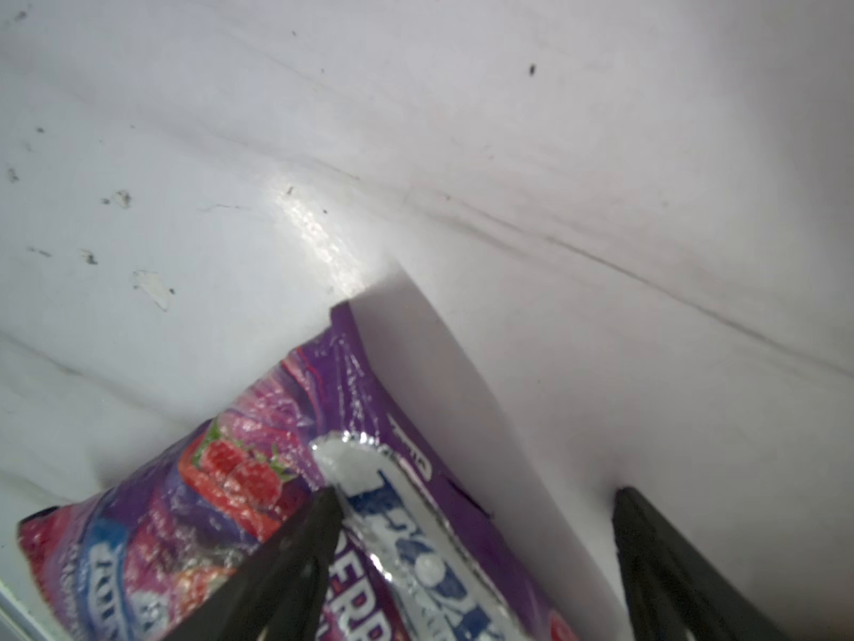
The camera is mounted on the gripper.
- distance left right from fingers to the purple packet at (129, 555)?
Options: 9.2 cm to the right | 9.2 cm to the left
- 9.2 cm to the left
